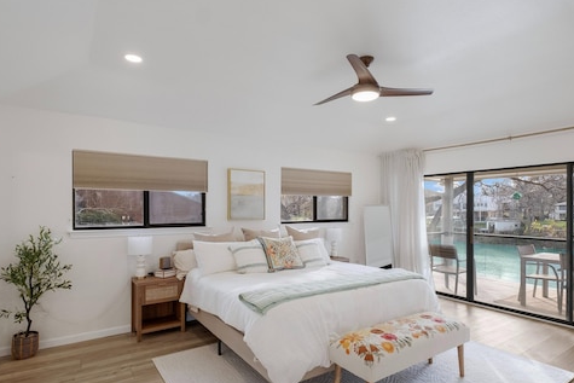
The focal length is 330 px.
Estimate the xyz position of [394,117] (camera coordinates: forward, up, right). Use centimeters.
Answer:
(415, 90, 133)

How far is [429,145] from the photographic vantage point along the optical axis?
5061 mm

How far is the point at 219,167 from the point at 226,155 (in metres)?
0.19

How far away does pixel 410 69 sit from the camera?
2.76m

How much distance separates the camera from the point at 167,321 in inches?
144

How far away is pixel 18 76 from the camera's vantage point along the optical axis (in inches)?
107

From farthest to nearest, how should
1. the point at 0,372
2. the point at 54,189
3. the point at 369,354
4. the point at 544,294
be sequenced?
1. the point at 544,294
2. the point at 54,189
3. the point at 0,372
4. the point at 369,354

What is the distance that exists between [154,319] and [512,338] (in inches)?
155

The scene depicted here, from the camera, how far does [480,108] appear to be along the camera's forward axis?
363 centimetres

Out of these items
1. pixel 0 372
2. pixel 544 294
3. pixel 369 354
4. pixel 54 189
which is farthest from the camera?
pixel 544 294

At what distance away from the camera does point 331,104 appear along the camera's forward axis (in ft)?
12.2

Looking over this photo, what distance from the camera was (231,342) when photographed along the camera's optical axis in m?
2.64

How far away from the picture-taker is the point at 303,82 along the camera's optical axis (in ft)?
10.1

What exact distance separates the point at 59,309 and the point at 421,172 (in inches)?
197

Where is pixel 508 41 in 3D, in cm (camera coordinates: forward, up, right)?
(232, 102, 152)

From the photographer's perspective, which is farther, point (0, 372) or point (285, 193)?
point (285, 193)

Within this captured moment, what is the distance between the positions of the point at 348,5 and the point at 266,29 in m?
0.55

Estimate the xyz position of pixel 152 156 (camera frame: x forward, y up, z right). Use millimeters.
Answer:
(3822, 386, -1520)

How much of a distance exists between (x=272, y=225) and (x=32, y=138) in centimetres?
281

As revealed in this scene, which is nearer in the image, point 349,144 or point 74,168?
point 74,168

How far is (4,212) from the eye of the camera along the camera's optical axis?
3104 mm

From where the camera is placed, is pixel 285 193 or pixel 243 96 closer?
pixel 243 96

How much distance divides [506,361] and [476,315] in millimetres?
1379
